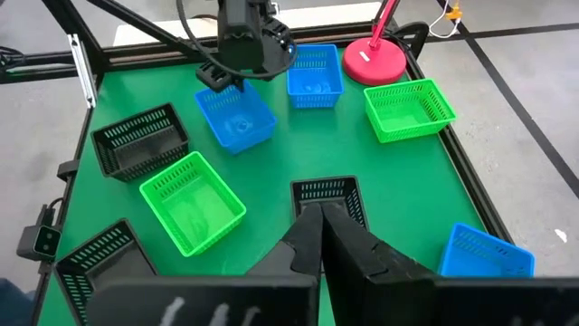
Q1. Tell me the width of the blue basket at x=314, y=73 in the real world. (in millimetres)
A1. Around 126 millimetres.

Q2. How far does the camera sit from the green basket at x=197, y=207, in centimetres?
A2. Around 51.4 centimetres.

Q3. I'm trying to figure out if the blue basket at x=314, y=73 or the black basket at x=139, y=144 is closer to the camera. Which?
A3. The black basket.

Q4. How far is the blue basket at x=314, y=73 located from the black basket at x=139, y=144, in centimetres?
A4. Around 40.9 centimetres.

